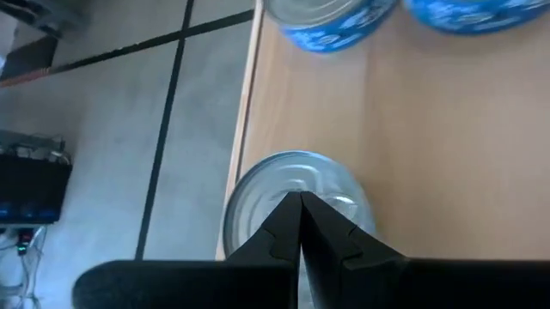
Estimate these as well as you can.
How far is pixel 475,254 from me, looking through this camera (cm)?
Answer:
Looks like 12.8 cm.
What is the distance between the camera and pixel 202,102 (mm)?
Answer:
Pixel 202,102 sits about 1535 mm away.
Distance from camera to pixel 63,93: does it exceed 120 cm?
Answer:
Yes
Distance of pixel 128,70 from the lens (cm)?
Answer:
It's roughly 200.7 cm from the lens.
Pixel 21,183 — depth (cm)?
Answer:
I'd estimate 192.4 cm.
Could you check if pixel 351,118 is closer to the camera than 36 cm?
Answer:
Yes
